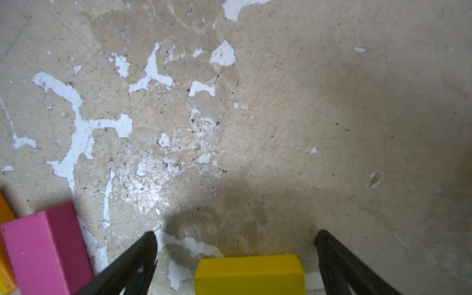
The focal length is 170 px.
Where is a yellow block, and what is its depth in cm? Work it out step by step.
Position in the image: (254, 274)
Endpoints: (195, 274), (303, 274)
Size in the image = 303 - 195 = 108 px
Actual size: about 5.7 cm
Distance from the camera = focal length * actual size / size in the image = 170 * 5.7 / 108 = 9.0 cm
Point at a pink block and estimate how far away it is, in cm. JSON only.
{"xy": [45, 245], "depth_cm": 9.2}
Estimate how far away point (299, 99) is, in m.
0.097
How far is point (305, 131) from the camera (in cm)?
9.7
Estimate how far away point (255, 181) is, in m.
0.100
